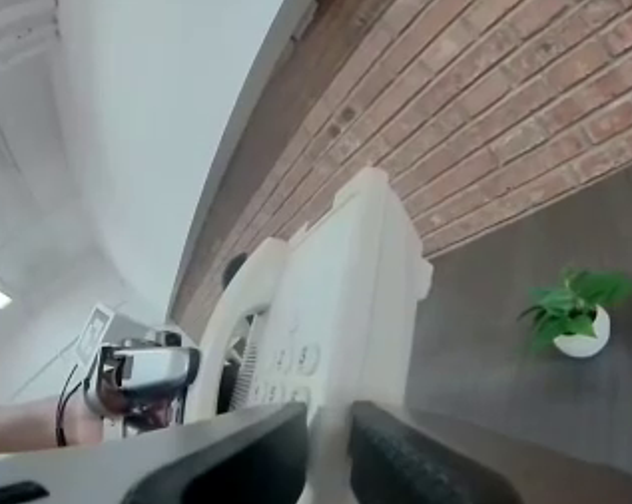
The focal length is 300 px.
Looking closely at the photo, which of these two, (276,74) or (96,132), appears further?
(96,132)

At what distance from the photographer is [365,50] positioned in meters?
0.59

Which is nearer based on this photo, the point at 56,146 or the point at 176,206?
the point at 176,206

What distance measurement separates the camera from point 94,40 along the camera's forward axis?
97.3cm

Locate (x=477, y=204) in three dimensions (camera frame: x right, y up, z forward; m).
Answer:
(0.376, 0.113, 0.647)

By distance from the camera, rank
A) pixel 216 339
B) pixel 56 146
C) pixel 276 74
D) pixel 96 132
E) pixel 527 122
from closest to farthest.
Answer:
pixel 216 339 < pixel 527 122 < pixel 276 74 < pixel 96 132 < pixel 56 146

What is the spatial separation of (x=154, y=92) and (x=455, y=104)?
3.169 ft

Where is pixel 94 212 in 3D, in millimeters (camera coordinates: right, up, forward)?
(-2304, 417, 2761)

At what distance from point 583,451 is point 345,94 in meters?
0.78

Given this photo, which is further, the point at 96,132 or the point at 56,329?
the point at 56,329

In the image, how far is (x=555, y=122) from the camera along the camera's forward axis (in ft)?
1.47

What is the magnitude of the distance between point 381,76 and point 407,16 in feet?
0.46

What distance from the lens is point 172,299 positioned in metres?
2.83

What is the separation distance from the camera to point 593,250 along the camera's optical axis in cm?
34.2

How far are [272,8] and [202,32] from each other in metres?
0.25

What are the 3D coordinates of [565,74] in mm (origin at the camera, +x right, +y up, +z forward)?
(434, 316, 389)

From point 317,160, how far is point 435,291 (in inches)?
19.69

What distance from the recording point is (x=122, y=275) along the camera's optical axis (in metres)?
3.72

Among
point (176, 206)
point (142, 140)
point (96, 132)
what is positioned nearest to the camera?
point (142, 140)

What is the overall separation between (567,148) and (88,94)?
198.8 cm

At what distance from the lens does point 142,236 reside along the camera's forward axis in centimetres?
205.3

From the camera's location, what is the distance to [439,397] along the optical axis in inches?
14.76

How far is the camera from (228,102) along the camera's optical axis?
0.75m
